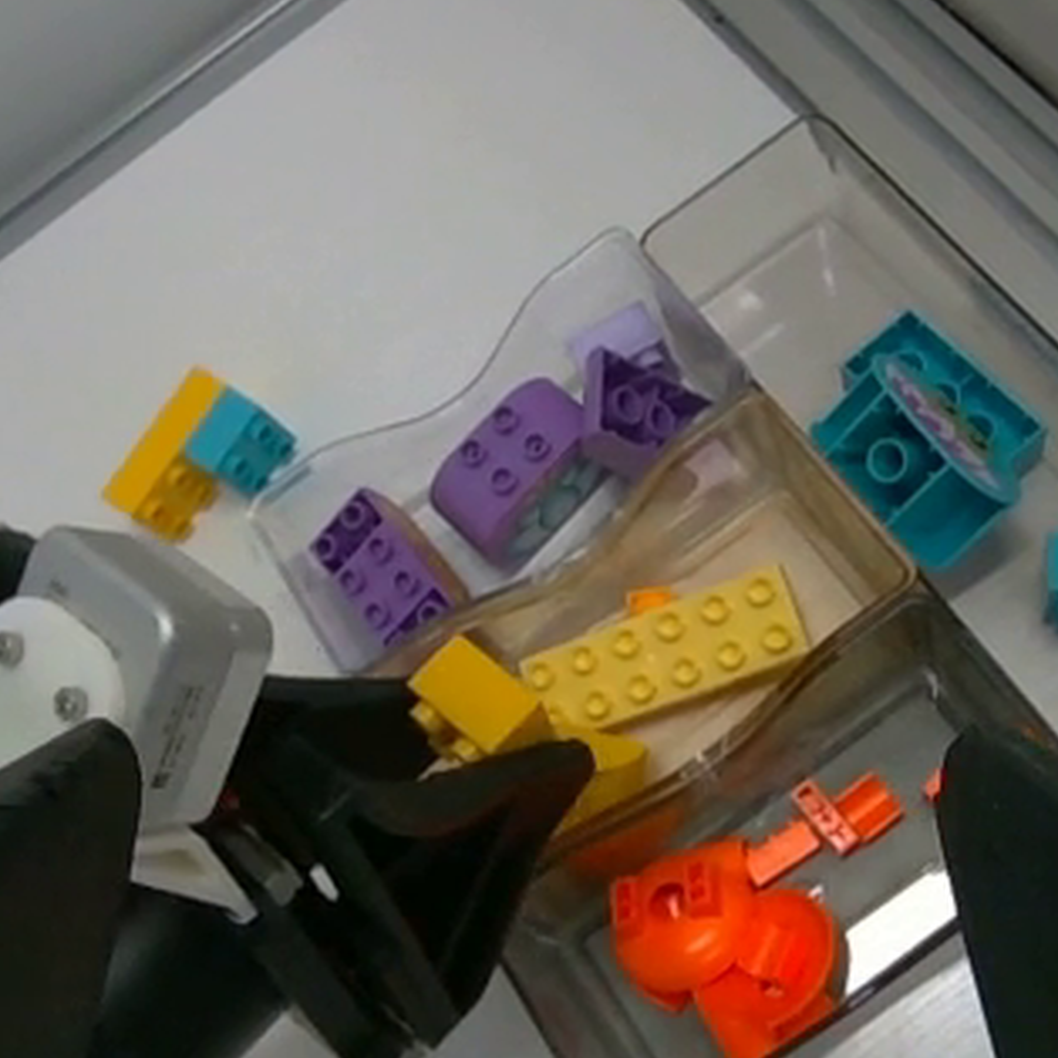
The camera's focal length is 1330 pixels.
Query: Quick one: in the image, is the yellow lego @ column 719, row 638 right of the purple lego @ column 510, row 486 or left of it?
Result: right
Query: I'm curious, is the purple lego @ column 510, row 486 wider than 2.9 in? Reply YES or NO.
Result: NO
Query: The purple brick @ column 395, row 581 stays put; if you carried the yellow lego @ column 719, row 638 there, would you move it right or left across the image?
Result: left
